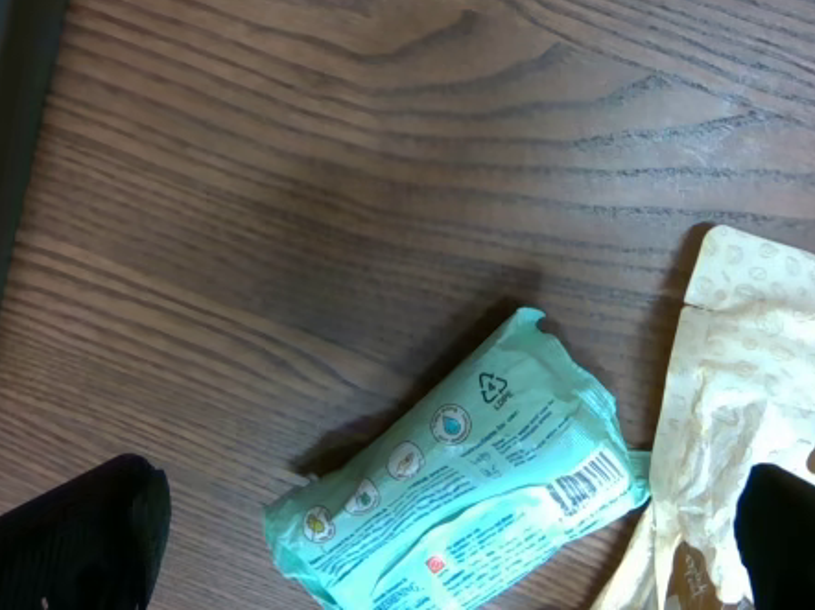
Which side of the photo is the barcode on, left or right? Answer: right
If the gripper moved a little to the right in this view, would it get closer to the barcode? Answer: yes
